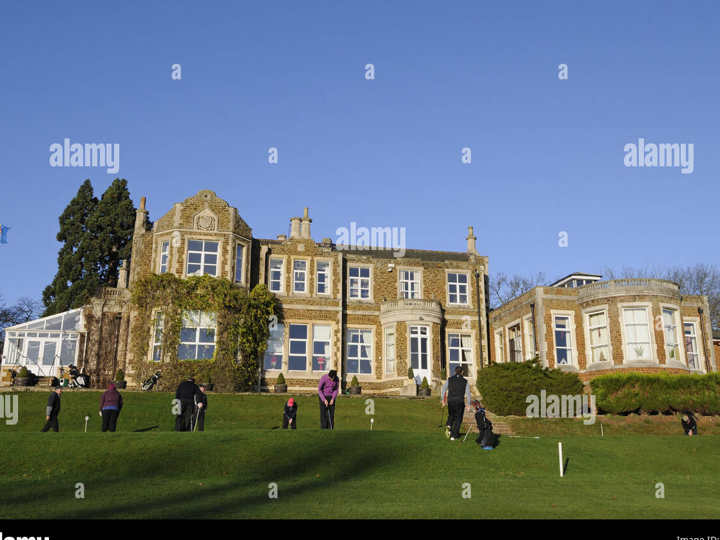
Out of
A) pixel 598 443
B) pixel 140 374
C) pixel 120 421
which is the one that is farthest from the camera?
pixel 140 374

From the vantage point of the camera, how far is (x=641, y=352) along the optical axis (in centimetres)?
3213

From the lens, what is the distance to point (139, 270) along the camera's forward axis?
3566 cm

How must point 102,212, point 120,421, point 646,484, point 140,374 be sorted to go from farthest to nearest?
point 102,212 → point 140,374 → point 120,421 → point 646,484

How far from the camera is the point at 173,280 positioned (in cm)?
3357

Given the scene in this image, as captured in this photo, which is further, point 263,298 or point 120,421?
point 263,298

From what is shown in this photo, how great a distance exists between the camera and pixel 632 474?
49.7 feet

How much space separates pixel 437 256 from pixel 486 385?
17786mm

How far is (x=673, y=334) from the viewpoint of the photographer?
108 feet

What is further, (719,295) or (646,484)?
(719,295)

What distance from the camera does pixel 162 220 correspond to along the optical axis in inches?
1402

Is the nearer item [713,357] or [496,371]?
[496,371]

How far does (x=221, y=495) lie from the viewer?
11579 mm

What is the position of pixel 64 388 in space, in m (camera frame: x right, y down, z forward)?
(-11.91, 4.80, 29.50)

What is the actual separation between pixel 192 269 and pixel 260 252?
13.5ft

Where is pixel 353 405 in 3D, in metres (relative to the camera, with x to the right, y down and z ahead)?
(-0.25, 5.36, 28.72)

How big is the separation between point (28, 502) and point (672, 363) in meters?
28.2

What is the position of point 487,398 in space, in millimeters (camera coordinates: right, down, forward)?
(4463, 4497, 25341)

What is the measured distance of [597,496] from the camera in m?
11.9

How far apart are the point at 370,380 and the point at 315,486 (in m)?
24.4

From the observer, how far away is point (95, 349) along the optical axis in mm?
35378

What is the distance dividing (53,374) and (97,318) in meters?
3.30

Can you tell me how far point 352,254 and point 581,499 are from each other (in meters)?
29.1
